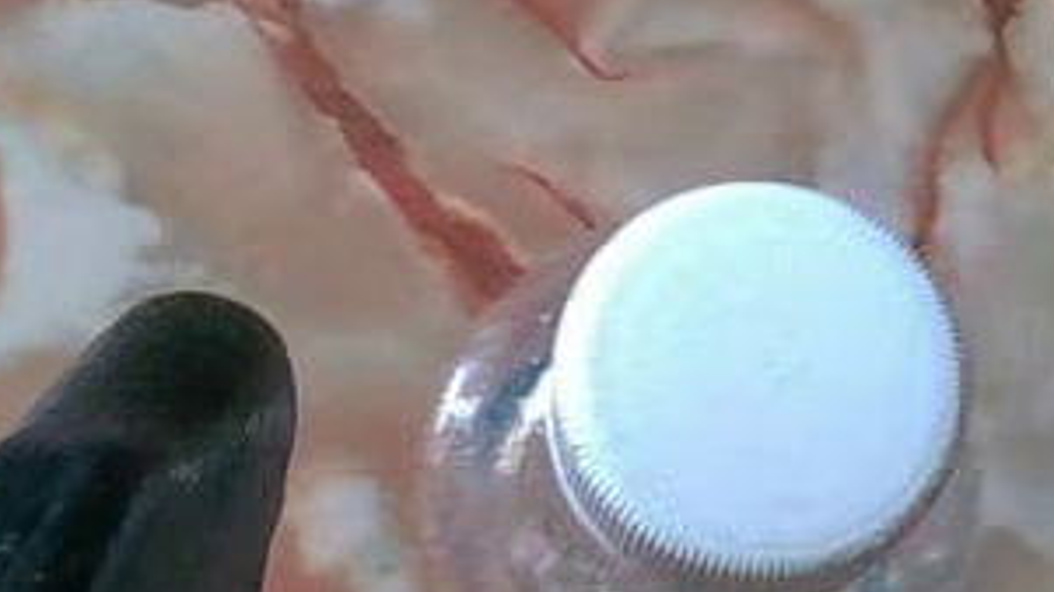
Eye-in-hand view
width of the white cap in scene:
1.1 inches
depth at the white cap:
3.9 inches
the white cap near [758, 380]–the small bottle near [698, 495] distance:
0.4 inches
